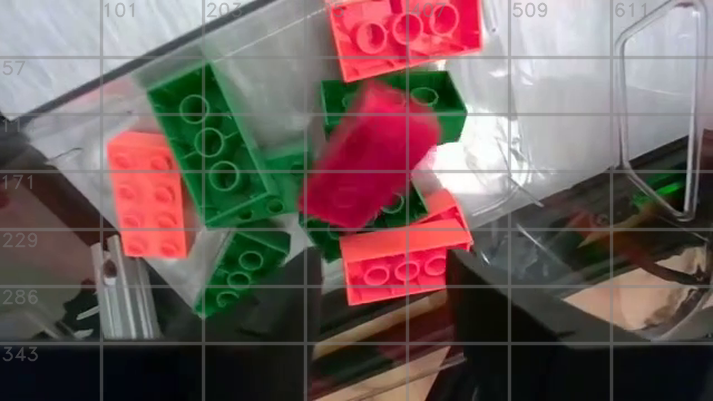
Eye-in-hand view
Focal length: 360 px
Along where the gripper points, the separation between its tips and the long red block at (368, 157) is 3 cm.
